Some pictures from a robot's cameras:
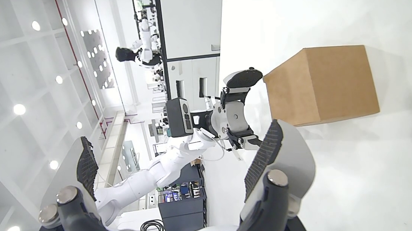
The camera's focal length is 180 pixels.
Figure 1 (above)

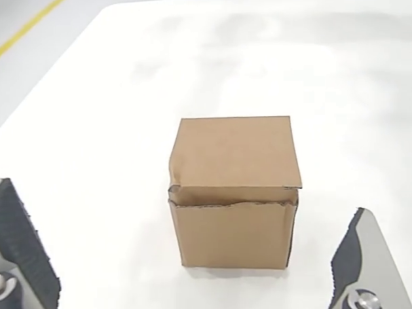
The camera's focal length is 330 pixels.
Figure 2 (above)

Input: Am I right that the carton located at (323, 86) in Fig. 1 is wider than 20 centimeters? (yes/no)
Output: No
